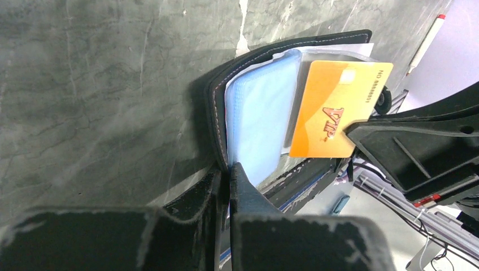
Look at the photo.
Which way to the yellow-orange plastic credit card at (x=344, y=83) from the tool tip, left or right?
right
What's the remaining forward stroke to the yellow-orange plastic credit card (inches)? Number only.
1.8
Checking alignment with the card holder at (x=260, y=55): does the arm go left or right?
right
How far forward must the end effector still travel before its fingertips come level with the card holder at (x=260, y=55) (inches)? Number only.
1.3
